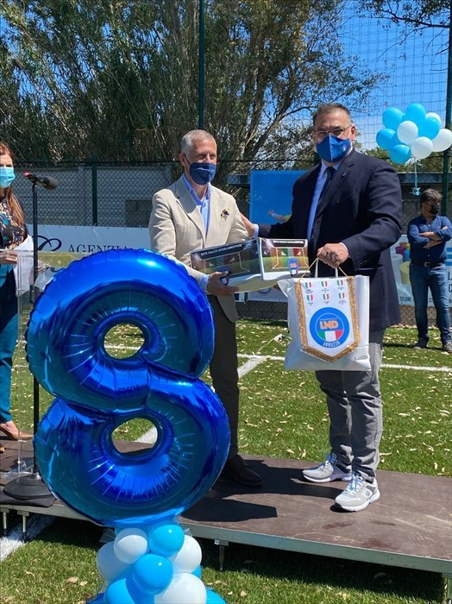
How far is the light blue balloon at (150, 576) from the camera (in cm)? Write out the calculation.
Edge pixels: (132, 573), (173, 573)
Real size across the line of sight: about 12.1 cm
Apparent size = 173 - 132 = 41 px
Focal length: about 620 px
Depth = focal length * real size / apparent size = 620 * 12.1 / 41 = 183.0 cm
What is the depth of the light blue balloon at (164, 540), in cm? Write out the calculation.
Edge pixels: (147, 540), (184, 540)
Real size across the line of sight: about 11.2 cm
Apparent size = 184 - 147 = 37 px
Depth = focal length * real size / apparent size = 620 * 11.2 / 37 = 187.7 cm
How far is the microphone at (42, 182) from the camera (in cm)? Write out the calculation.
Edge pixels: (23, 176), (57, 184)
Real size across the line of sight: about 19.8 cm
Apparent size = sqrt((57 - 23)^2 + (184 - 176)^2) = 35 px
Depth = focal length * real size / apparent size = 620 * 19.8 / 35 = 350.7 cm
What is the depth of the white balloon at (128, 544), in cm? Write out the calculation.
Edge pixels: (129, 528), (129, 564)
Real size across the line of sight: about 11.2 cm
Apparent size = 564 - 528 = 36 px
Depth = focal length * real size / apparent size = 620 * 11.2 / 36 = 192.9 cm
